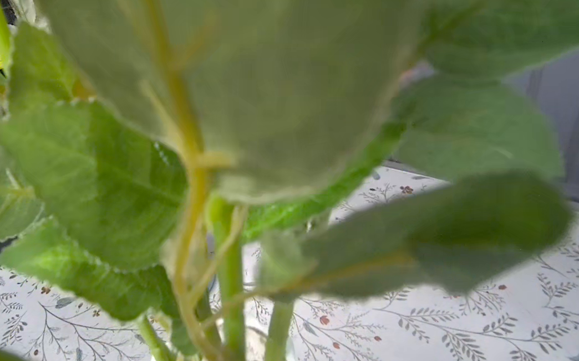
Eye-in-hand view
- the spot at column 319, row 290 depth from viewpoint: 66 mm
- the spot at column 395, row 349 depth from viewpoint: 410 mm
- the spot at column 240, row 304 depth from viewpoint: 79 mm
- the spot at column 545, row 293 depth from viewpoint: 450 mm
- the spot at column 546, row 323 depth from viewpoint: 423 mm
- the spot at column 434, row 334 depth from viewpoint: 419 mm
